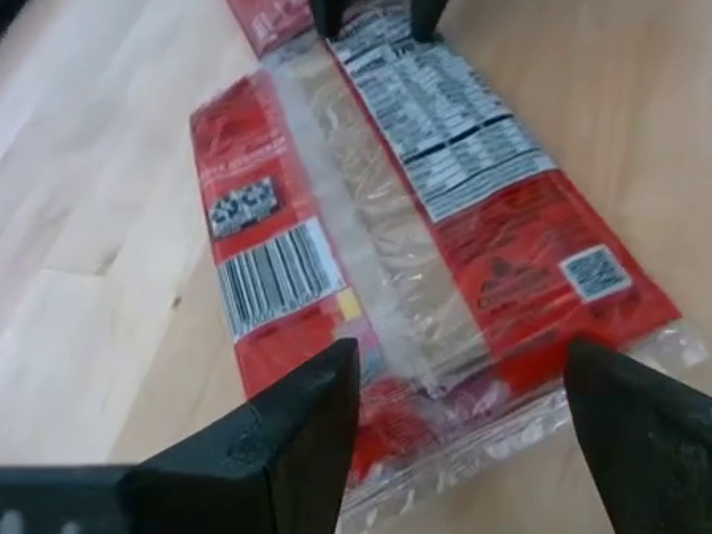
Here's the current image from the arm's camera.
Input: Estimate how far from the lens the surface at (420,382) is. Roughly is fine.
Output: approx. 122 mm
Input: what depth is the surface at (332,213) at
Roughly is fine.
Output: approx. 156 mm
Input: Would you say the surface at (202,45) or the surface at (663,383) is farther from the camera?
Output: the surface at (202,45)
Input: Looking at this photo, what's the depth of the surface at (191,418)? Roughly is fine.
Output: approx. 164 mm
